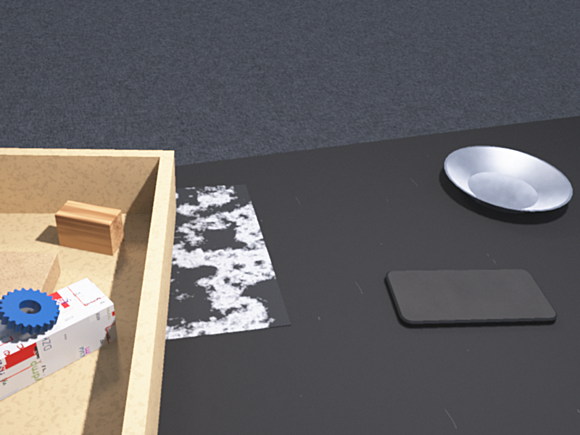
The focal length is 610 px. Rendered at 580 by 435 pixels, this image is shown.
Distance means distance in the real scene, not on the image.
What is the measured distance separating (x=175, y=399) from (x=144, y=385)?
91mm

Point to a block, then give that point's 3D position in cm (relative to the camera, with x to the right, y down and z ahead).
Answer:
(90, 228), at (-19.4, 1.0, 58.8)

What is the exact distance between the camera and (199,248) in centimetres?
62.8

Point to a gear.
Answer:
(28,320)

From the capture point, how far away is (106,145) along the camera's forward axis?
2.545 m

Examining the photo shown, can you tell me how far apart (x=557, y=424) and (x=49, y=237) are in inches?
19.68

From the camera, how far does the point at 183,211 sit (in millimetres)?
680

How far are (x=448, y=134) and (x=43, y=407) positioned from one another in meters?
0.663

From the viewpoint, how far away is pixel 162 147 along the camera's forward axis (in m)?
2.566

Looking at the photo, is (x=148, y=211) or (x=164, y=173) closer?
(x=164, y=173)

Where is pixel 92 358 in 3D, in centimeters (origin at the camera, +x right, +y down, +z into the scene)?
(-16.1, 11.5, 49.5)

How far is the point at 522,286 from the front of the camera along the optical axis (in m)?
0.606

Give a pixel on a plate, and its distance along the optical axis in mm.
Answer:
(507, 179), 790 mm

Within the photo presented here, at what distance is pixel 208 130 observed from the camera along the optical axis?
272.2cm

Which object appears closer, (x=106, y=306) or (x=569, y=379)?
(x=106, y=306)

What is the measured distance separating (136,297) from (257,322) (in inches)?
4.47

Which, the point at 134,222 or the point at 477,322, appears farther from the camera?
the point at 134,222

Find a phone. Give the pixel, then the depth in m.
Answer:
[467, 298], 0.584 m

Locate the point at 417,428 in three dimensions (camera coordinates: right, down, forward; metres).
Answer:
(0.098, 0.163, 0.468)

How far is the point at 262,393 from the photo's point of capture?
0.484 meters

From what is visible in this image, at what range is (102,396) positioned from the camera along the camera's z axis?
46.5 cm
